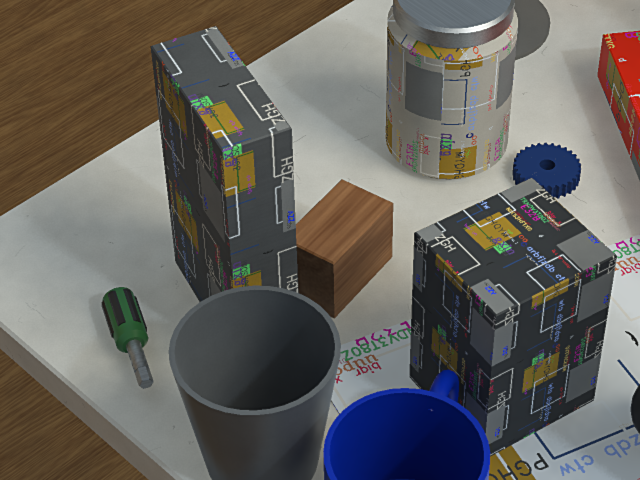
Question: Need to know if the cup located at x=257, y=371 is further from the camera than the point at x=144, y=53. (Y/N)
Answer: N

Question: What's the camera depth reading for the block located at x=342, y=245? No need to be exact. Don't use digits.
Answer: Ninety-two centimetres

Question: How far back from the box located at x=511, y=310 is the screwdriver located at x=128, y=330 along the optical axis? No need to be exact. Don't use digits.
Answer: Thirteen centimetres

